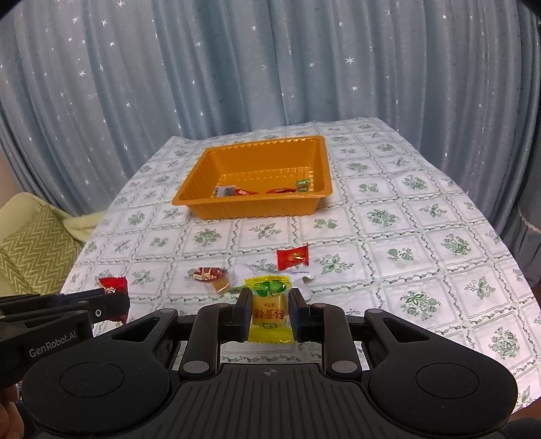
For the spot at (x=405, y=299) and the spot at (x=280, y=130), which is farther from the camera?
spot at (x=280, y=130)
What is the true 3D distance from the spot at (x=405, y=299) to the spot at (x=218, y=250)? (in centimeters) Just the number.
28.7
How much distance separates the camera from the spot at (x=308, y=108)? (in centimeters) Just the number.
83.0
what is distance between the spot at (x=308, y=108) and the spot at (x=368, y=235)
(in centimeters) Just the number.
64.5
